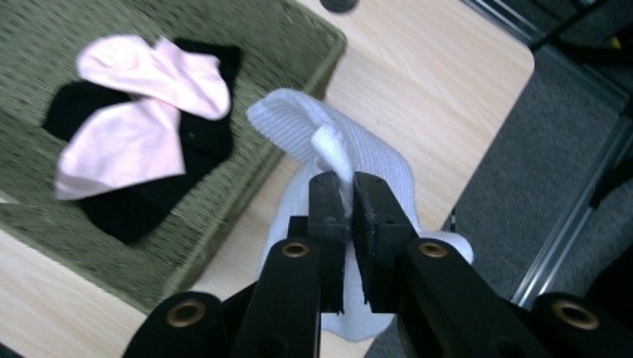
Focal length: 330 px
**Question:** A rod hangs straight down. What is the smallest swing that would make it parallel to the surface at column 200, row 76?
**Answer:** 89 degrees

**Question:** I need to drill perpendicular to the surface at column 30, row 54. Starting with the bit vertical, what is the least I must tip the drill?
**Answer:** 1 degree

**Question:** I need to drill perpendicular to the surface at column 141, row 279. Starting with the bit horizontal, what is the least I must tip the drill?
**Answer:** 3 degrees

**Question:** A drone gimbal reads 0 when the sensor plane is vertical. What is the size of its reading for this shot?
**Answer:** 83 degrees

